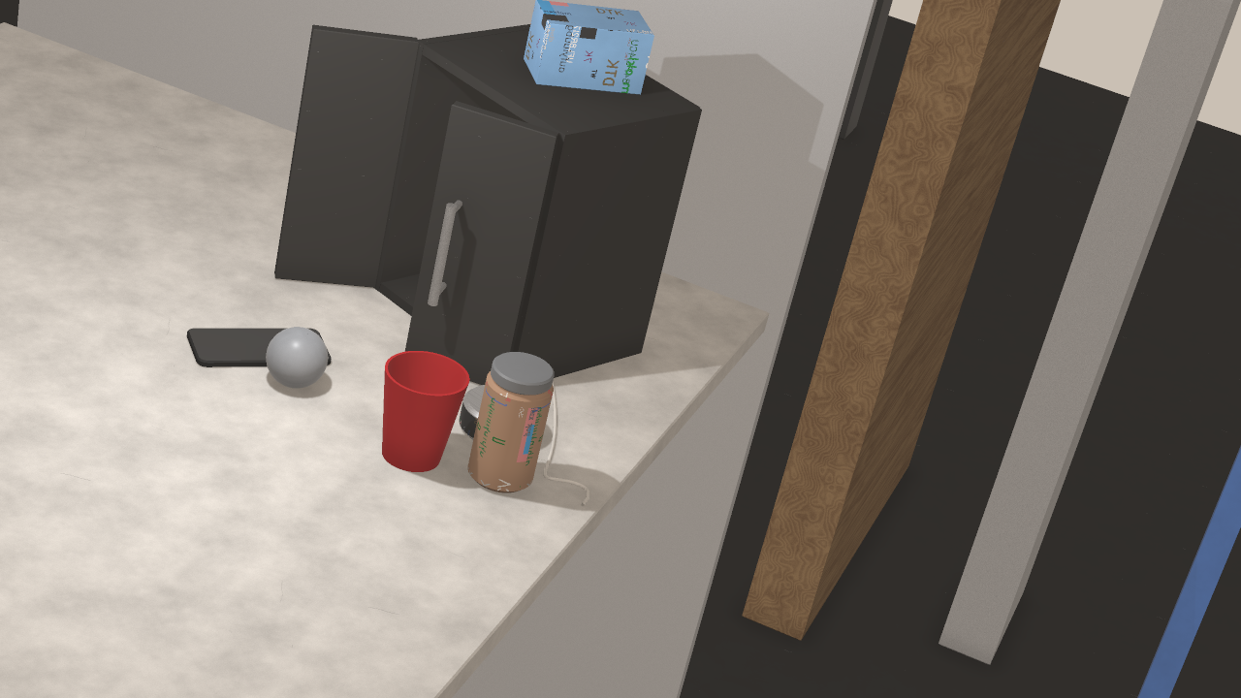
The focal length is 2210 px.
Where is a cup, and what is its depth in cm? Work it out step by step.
Position in the image: (420, 408)
Edges: (423, 472), (427, 351)
Size in the image = √((427 - 423)² + (472 - 351)²) = 121 px
Real size ≈ 12.7 cm
Distance from the camera = focal length × real size / size in the image = 2210 × 12.7 / 121 = 232.0 cm
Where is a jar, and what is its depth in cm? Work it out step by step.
Position in the image: (511, 422)
Edges: (496, 490), (526, 353)
Size in the image = √((526 - 496)² + (490 - 353)²) = 140 px
Real size ≈ 14.7 cm
Distance from the camera = focal length × real size / size in the image = 2210 × 14.7 / 140 = 232.1 cm
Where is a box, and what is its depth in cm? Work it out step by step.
Position in the image: (588, 47)
Edges: (527, 41), (649, 54)
Size in the image = √((649 - 527)² + (54 - 41)²) = 123 px
Real size ≈ 13.6 cm
Distance from the camera = focal length × real size / size in the image = 2210 × 13.6 / 123 = 244.4 cm
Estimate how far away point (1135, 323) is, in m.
5.264
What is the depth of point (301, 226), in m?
2.573
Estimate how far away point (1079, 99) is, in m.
6.548
